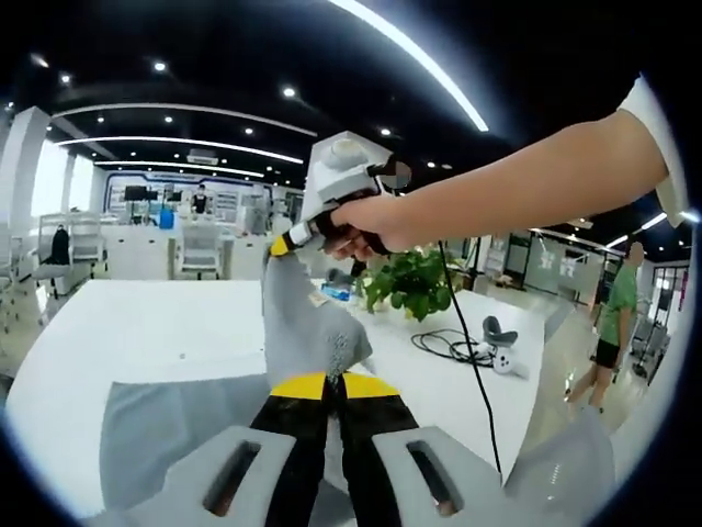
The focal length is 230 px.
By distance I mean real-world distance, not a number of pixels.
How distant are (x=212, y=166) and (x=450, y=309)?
20.669 feet

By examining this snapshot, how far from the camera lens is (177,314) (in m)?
0.577

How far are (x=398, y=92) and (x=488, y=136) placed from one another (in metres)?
1.705

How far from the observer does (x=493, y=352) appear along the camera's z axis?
0.648 m

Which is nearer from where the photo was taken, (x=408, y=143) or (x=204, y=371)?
(x=204, y=371)

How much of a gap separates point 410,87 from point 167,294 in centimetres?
331.3

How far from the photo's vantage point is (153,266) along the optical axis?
192.3 centimetres

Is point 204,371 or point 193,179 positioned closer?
point 204,371

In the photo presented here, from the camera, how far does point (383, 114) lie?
10.053 ft

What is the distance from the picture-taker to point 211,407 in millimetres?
298

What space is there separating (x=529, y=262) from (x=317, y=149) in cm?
600.9

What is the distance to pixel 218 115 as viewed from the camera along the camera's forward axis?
10.592ft

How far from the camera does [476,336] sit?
0.806 metres

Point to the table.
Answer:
[143,329]

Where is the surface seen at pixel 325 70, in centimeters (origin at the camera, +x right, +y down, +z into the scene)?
(-23.6, -249.7, 215.6)

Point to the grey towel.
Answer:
(313, 329)

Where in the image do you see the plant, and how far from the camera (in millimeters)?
[415,280], 767 millimeters

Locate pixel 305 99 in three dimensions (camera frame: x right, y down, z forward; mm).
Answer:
(-585, -2568, 2837)

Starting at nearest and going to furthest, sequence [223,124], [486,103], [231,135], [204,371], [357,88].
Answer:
1. [204,371]
2. [486,103]
3. [357,88]
4. [223,124]
5. [231,135]

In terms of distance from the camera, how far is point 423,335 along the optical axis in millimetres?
778
